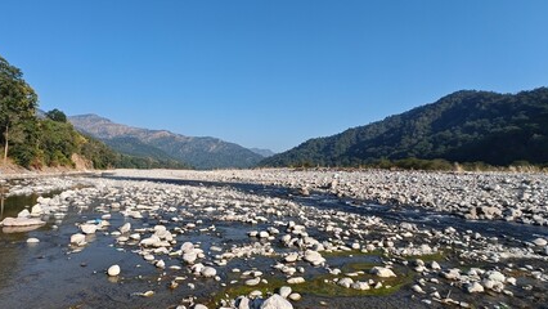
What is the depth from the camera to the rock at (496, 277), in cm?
615.6
